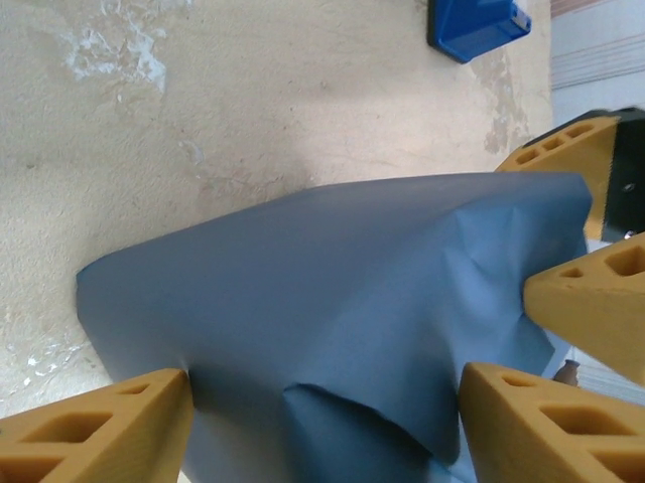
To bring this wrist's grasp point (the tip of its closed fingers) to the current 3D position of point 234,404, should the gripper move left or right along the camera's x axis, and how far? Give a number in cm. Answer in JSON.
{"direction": "left", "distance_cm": 1.8}

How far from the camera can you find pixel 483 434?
8.2cm

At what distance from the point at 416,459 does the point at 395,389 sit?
0.056 ft

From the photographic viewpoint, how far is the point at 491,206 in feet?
0.377

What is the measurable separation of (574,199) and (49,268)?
20.6cm

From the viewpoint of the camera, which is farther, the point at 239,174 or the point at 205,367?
the point at 239,174

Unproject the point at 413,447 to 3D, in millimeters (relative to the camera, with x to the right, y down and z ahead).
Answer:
(20, 43, 81)

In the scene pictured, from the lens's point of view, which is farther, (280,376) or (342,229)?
(342,229)

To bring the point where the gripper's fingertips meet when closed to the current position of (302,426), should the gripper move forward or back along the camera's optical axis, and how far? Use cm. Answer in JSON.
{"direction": "back", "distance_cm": 2.5}

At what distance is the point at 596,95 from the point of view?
0.580 meters

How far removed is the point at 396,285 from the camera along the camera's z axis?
0.089 metres

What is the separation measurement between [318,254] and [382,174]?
0.213 meters

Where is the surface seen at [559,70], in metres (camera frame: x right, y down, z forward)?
(0.376, -0.262, 0.605)

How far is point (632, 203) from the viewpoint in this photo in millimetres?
180

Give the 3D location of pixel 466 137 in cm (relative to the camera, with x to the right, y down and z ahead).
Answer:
(14.9, -10.3, 39.5)

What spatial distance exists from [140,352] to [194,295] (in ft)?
0.101

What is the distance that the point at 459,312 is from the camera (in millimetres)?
99

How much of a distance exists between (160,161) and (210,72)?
0.184 ft

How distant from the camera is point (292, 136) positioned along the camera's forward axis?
0.248m

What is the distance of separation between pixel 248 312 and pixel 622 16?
707mm

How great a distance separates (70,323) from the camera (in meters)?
0.170

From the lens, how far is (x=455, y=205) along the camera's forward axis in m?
0.114

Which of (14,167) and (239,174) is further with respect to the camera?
(239,174)

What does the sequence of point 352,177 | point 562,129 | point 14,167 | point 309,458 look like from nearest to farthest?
point 309,458 < point 14,167 < point 562,129 < point 352,177

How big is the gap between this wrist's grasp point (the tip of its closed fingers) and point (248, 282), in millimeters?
32

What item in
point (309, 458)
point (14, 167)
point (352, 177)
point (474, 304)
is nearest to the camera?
point (309, 458)

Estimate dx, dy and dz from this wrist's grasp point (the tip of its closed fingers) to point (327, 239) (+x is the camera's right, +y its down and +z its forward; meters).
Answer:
(0.002, -0.034, 0.025)
